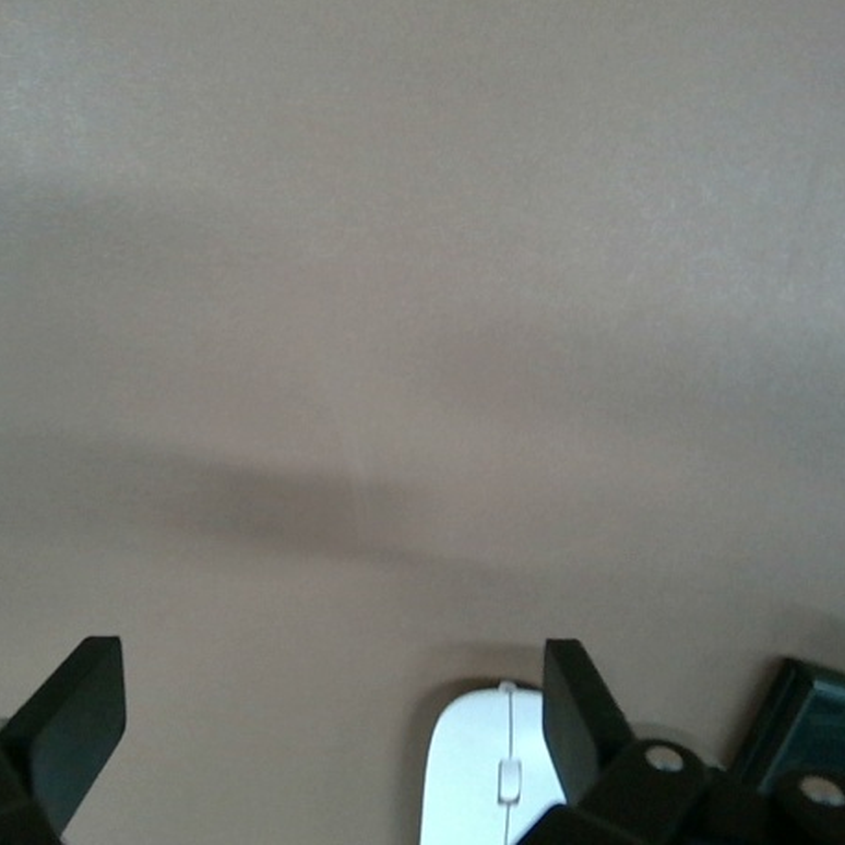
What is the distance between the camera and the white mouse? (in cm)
23.6 centimetres
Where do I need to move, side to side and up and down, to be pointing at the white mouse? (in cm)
Right 4.7 centimetres, then down 6.3 centimetres
